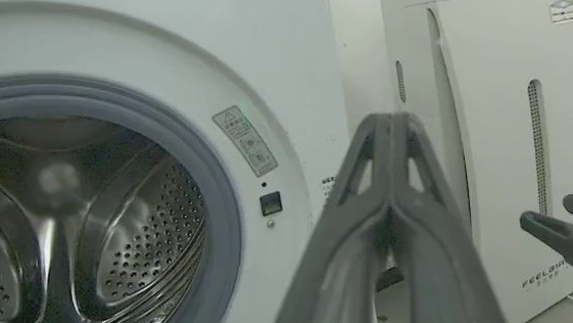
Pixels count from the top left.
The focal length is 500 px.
Camera distance of the white box @ (506, 101)?
It's 32.5 in away.
Does the spot at (386, 18) sit beyond the 20 in mark from the camera? (yes/no)
Yes.
How far away from the viewer does the spot at (93, 102) sit?
Somewhere near 18.9 in.
For this image, determine the depth of the spot at (483, 129).
I'd estimate 32.3 in.
Please report the distance between the lens and the spot at (320, 70).
20.8 in.
What's the camera depth reading for the spot at (89, 134)?
Depth: 33.4 in.
If you measured straight from the spot at (483, 129) to the white box @ (506, 101) with a ruler, what would you get?
Close to 2.7 in.
